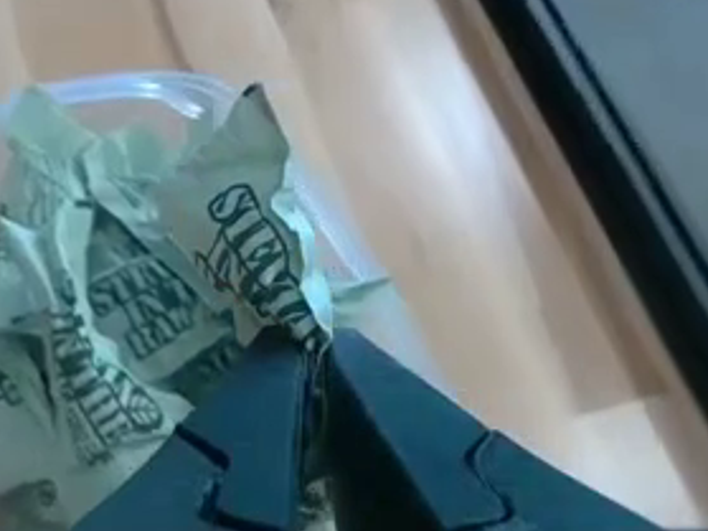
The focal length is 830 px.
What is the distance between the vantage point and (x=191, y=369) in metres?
0.150

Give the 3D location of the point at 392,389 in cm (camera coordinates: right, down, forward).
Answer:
(0.4, 1.3, 8.8)

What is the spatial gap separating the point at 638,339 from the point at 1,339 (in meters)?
0.207

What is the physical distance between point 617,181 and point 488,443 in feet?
0.778

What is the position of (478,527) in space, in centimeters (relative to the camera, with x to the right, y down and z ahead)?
(0.9, 1.9, 6.3)

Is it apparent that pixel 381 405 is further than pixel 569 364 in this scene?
No

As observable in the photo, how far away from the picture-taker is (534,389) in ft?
0.825

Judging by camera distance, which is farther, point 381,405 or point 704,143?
point 704,143

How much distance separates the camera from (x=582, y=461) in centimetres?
24.7

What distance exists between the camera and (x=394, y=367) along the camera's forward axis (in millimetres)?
94

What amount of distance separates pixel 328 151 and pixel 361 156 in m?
0.012

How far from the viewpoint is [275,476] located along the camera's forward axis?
2.65 inches

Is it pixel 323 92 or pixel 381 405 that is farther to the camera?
pixel 323 92

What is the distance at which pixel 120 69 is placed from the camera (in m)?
0.239

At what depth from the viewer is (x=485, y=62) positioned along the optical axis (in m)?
0.320

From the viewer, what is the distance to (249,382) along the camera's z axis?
0.283 feet

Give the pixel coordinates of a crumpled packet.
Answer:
(260, 262)
